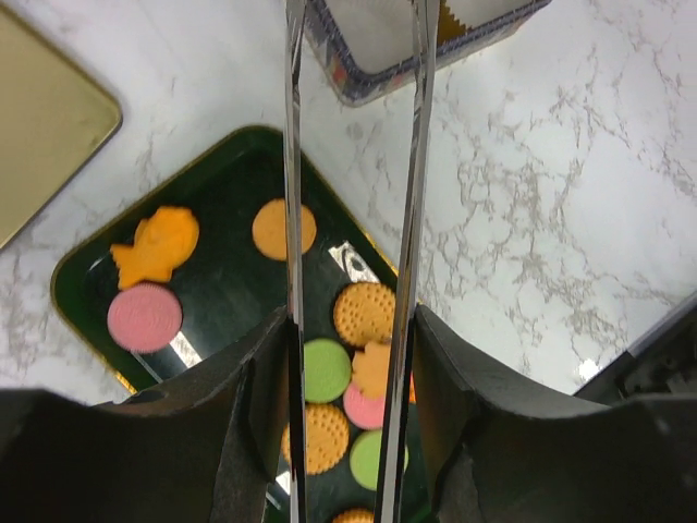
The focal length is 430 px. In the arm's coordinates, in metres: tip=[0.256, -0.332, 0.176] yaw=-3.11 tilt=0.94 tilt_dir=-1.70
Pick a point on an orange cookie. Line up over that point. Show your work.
Orange cookie: pixel (325, 422)
Going straight down, the gripper lands at: (305, 299)
Error right in the picture ≈ 0.014 m
Error up in the picture ≈ -0.085 m
Picture right, in the arm's axes = (cos(yaw), sin(yaw)) = (cos(-3.11), sin(-3.11)) = (-1.000, -0.032)
Picture up, in the arm's axes = (-sin(yaw), cos(yaw)) = (0.032, -1.000)
Move = error right * picture right + error up * picture up = 0.014 * (-1.000, -0.032) + (-0.085) * (0.032, -1.000) = (-0.017, 0.085) m
New position = tip + move = (0.256, -0.332) + (-0.017, 0.085) = (0.239, -0.247) m
Length of the move = sqrt((-0.017)^2 + 0.085^2) = 0.087 m
Already lined up (within 0.02 m)? 0.087 >= 0.02, so no
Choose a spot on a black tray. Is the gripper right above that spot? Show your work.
Black tray: pixel (229, 286)
Going straight down, the gripper lands at: (305, 299)
Error right in the picture ≈ -0.052 m
Error up in the picture ≈ 0.010 m
Picture right, in the arm's axes = (cos(yaw), sin(yaw)) = (cos(-3.11), sin(-3.11)) = (-1.000, -0.032)
Picture up, in the arm's axes = (-sin(yaw), cos(yaw)) = (0.032, -1.000)
Move = error right * picture right + error up * picture up = -0.052 * (-1.000, -0.032) + 0.010 * (0.032, -1.000) = (0.052, -0.008) m
New position = tip + move = (0.256, -0.332) + (0.052, -0.008) = (0.308, -0.340) m
Length of the move = sqrt(0.052^2 + (-0.008)^2) = 0.053 m
Lined up (within 0.02 m)? 0.053 >= 0.02, so no
